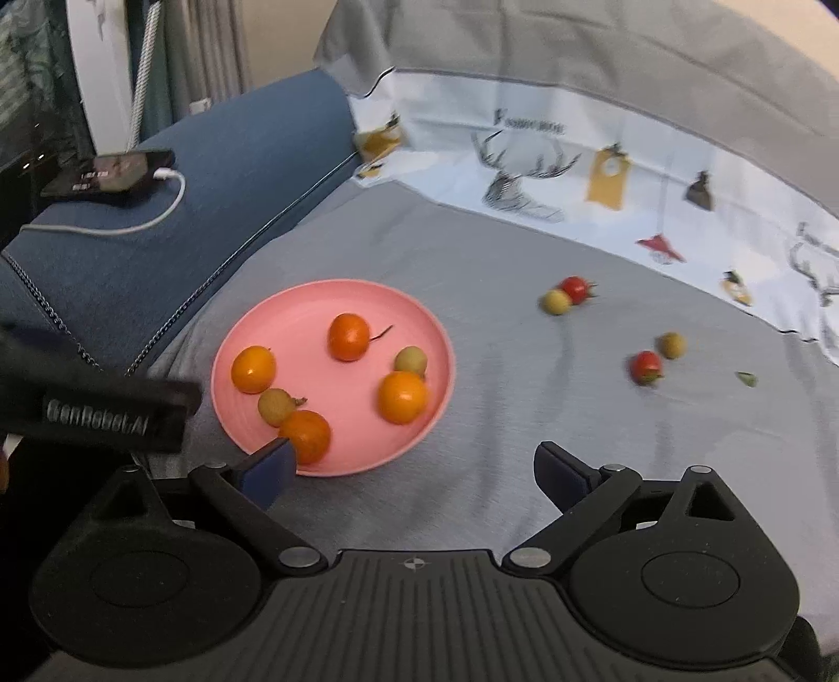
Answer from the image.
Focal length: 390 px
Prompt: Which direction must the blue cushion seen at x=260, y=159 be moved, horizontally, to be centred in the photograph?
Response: right

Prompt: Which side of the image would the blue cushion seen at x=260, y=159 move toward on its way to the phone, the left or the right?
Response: left

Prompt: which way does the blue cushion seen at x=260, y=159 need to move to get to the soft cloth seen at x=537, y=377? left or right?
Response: right

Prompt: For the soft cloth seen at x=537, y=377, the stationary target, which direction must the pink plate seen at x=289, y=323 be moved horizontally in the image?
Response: right

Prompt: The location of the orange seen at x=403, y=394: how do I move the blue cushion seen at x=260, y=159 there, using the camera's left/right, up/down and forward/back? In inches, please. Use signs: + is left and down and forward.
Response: -6.6, 9.9, -3.9

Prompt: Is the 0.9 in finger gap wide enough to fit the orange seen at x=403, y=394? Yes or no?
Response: no

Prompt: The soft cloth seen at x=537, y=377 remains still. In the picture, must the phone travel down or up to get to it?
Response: down

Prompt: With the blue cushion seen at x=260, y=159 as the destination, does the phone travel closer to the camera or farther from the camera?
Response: farther

